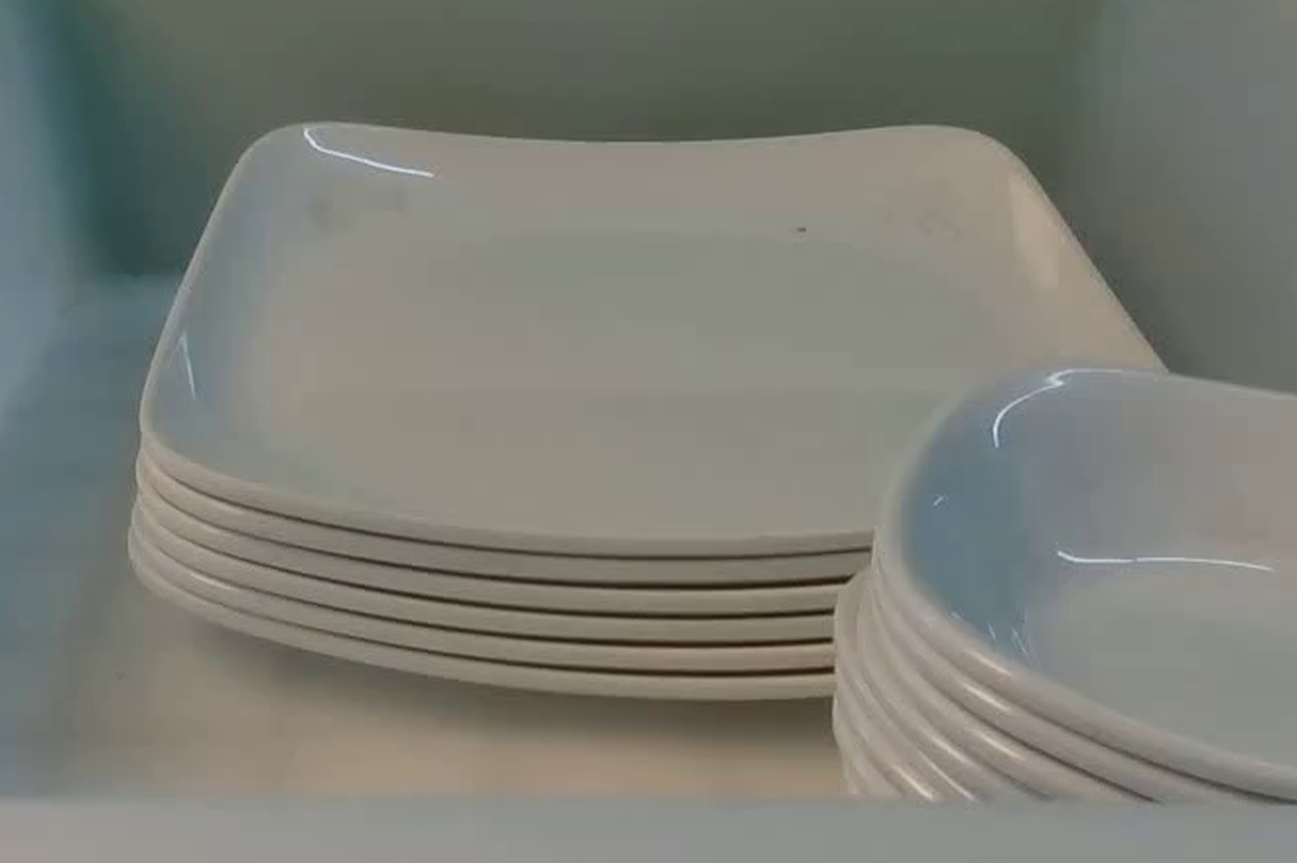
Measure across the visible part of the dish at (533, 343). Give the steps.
Real span ≈ 23.2 cm
Opposite edges: (160, 339), (1144, 343)
Apparent span = √((1144 − 160)² + (343 − 339)²) = 984 px
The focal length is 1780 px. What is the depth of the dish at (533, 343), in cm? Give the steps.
Depth = focal length × real span / apparent span = 1780 × 23.2 / 984 = 42.0 cm
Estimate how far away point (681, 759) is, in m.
0.380
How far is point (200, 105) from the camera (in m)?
0.574
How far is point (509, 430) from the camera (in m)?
0.424
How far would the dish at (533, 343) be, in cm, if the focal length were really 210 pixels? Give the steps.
Depth = focal length × real span / apparent span = 210 × 23.2 / 984 = 5.0 cm
